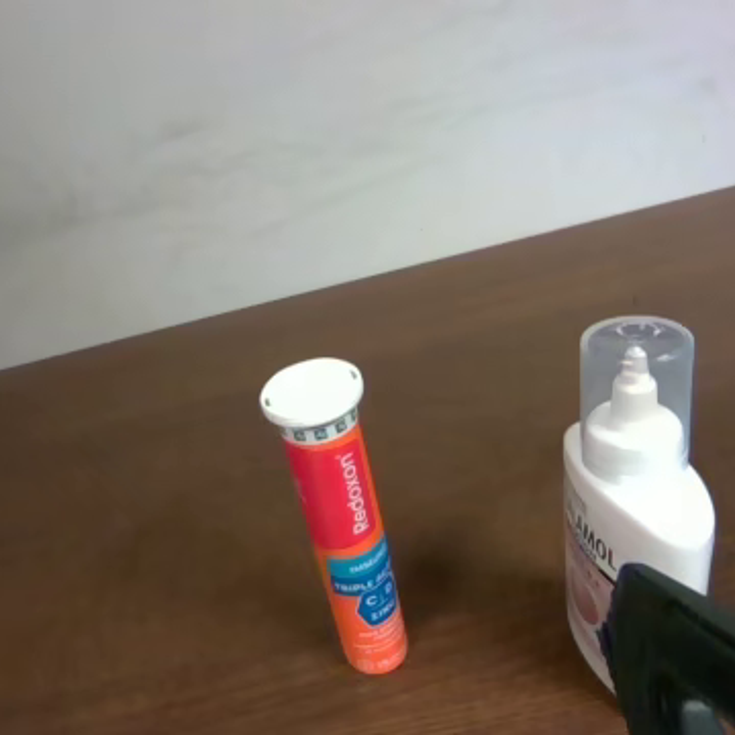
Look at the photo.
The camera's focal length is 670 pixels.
Operator: In the camera image, which way should you move to go from the bottle at pixel column 635, row 513 toward the tube at pixel column 341, row 521, left or right?
Robot: left
Operator: Using only one horizontal arrow key, which one, left or right, walks a crosshair from the bottle at pixel column 635, row 513 onto the tube at pixel column 341, row 521?
Robot: left
